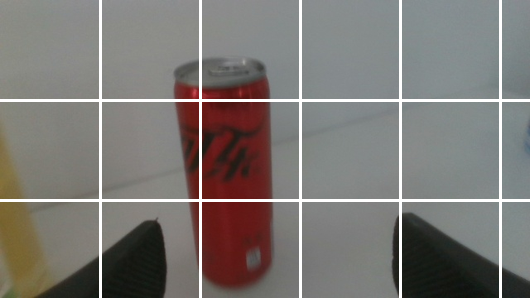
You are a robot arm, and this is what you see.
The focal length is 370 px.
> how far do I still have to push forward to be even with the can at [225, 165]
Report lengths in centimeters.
9.4
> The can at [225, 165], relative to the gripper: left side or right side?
left
